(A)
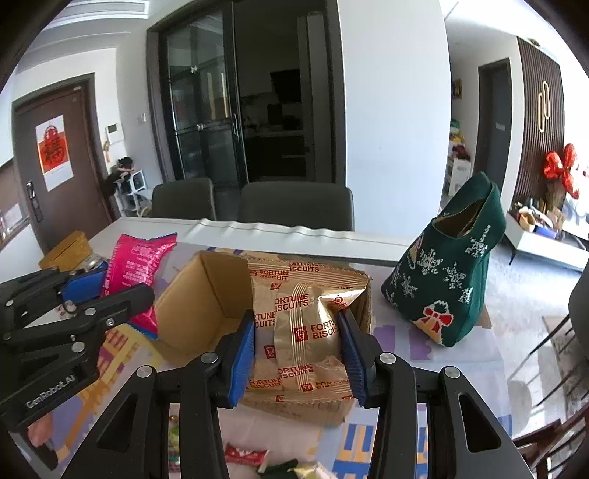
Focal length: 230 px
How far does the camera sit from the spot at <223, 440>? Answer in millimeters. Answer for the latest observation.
212 millimeters
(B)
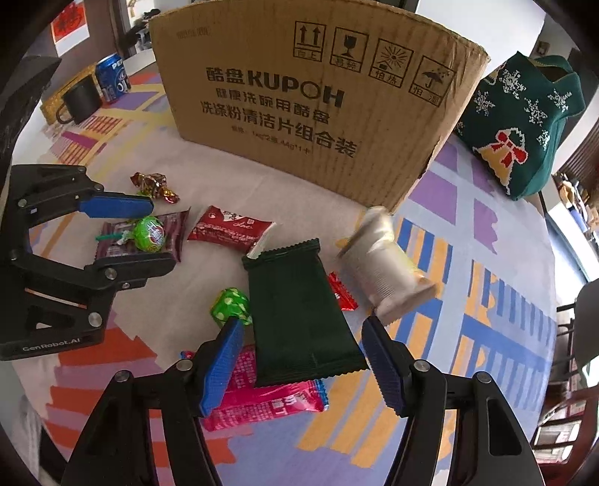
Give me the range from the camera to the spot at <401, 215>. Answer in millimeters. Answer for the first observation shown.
1305 millimeters
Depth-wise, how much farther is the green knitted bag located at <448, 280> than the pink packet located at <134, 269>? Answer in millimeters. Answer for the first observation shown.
138 millimeters
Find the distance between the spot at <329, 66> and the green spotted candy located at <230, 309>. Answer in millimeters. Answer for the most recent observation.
144 millimeters
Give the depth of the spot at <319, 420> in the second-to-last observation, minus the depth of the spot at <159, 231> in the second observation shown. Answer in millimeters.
66 millimeters
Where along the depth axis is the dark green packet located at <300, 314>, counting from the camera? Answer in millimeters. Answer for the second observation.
118 millimeters
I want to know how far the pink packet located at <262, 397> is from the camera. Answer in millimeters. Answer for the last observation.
109 millimeters
